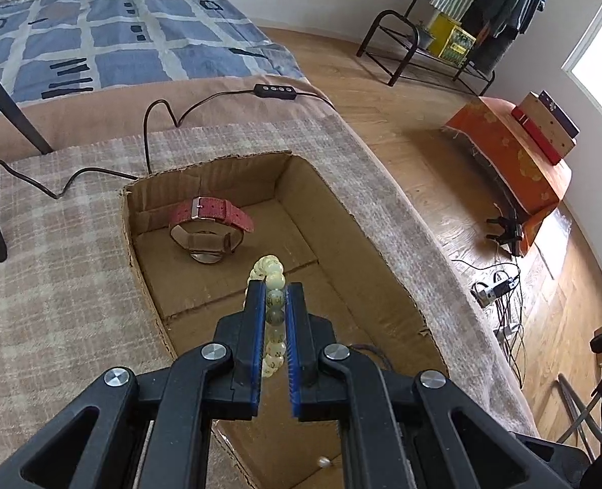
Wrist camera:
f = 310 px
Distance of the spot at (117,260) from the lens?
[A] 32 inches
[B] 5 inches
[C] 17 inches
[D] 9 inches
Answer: [D]
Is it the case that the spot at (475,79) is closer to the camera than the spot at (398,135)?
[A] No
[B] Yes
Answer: [A]
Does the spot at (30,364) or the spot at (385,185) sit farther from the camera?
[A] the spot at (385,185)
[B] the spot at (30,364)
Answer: [A]
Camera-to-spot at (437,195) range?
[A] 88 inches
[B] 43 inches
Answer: [B]
